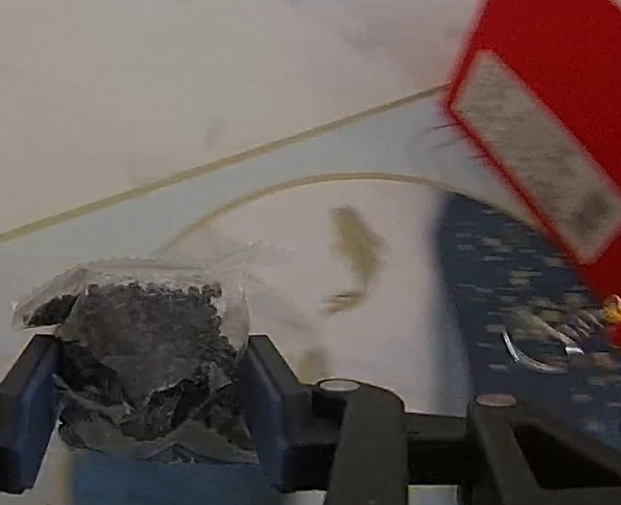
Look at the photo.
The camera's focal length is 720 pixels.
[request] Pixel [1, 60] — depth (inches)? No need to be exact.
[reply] 12 in
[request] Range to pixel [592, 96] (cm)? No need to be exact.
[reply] 28 cm
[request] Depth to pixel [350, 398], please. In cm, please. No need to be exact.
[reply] 11 cm
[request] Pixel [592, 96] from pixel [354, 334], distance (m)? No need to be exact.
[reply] 0.14 m
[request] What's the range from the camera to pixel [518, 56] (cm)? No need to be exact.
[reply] 30 cm
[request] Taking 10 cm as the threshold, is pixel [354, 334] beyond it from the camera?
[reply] Yes
